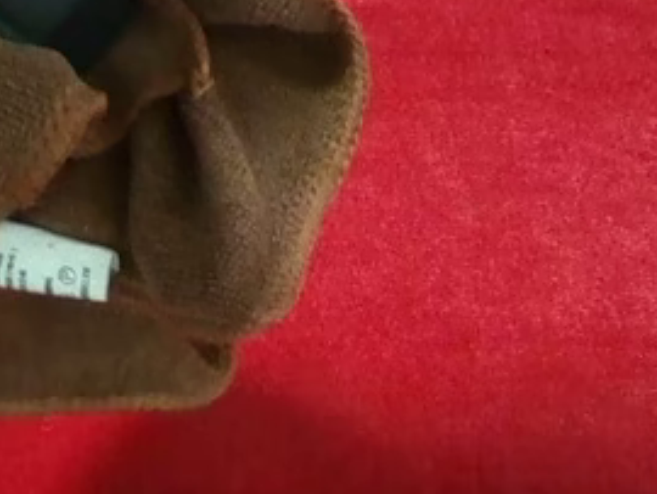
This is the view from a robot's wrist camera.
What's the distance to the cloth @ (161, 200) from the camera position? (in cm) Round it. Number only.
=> 26
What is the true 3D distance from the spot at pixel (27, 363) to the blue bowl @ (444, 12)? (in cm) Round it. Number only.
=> No blue bowl in this image.
